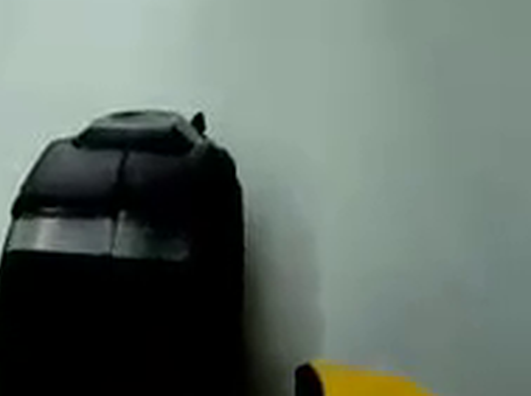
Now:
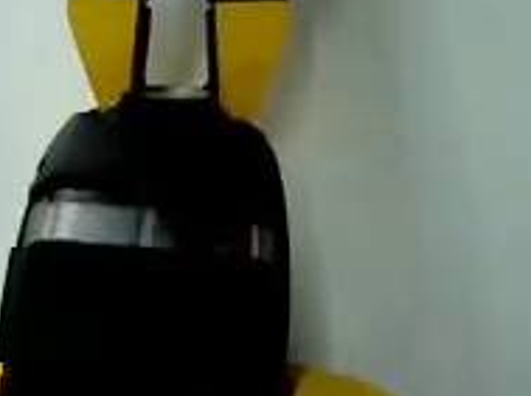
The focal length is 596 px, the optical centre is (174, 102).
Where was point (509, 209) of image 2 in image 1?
[518, 198]
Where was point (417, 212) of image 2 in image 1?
[423, 203]
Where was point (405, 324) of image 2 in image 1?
[410, 316]
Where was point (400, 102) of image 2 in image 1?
[407, 92]
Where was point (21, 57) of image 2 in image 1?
[32, 61]
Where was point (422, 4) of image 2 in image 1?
out of view
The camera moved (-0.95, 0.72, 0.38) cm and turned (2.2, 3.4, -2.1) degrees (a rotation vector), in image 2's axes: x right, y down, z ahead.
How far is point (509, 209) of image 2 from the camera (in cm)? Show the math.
Same point in image 1: (518, 198)
Lens distortion: too large to triangulate
Depth by eye ≈ 17.8 cm
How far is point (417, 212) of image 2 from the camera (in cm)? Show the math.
Same point in image 1: (423, 203)
Lens distortion: too large to triangulate
Depth by eye ≈ 17.8 cm
